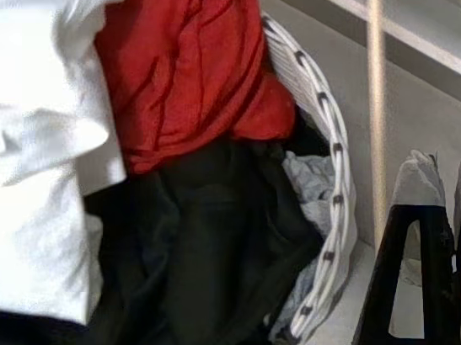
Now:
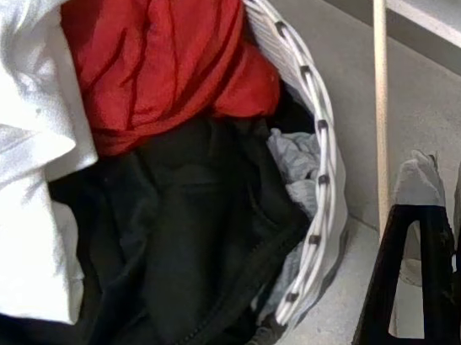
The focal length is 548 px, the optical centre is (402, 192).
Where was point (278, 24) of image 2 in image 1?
[297, 54]
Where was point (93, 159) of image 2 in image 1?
[121, 176]
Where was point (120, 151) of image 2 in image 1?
[145, 170]
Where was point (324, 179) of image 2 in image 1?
[338, 199]
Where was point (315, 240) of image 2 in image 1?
[329, 256]
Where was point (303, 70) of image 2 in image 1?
[320, 96]
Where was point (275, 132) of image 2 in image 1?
[289, 155]
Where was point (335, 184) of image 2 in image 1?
[348, 204]
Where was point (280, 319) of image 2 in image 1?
[294, 331]
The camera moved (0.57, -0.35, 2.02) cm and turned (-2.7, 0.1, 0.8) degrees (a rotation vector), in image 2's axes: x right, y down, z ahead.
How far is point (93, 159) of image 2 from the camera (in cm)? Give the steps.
Match in image 1: (121, 176)
Lens distortion: small
With the camera's turn undone = (121, 176) rotated by (2.7, -0.1, -0.8) degrees = (119, 154)
Shift in x = 119 - 93 = 26 px
Pixels from centre = 119 - 402 = -283 px
Depth = (focal length × move right - pixels from centre × move ahead) / shift = (548 × 0.57 - (-283) × 2.02) / 26 = (312.36 - (-571.66)) / 26 = 884.02 / 26 = 34.0 cm
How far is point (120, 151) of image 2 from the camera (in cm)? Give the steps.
Match in image 1: (145, 170)
Lens distortion: small
With the camera's turn undone = (145, 170) rotated by (2.7, -0.1, -0.8) degrees = (143, 148)
Shift in x = 143 - 120 = 23 px
Pixels from centre = 143 - 402 = -259 px
Depth = (focal length × move right - pixels from centre × move ahead) / shift = (548 × 0.57 - (-259) × 2.02) / 23 = (312.36 - (-523.18)) / 23 = 835.54 / 23 = 36.3 cm
